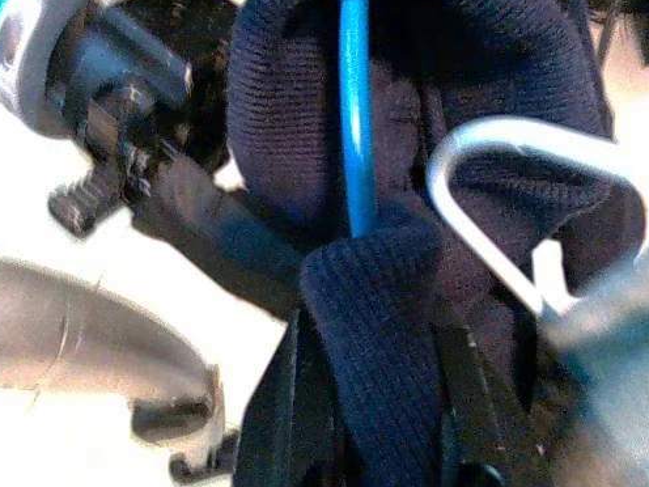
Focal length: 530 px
Euclidean the surface at x=110, y=80–the surface at x=533, y=144: 10 cm
the surface at x=110, y=80 distance to camera: 13 cm
the surface at x=25, y=278 depth value: 38 cm
distance from camera to the surface at x=432, y=378: 7 cm
the surface at x=533, y=144 to the surface at x=353, y=276 depth separation: 3 cm
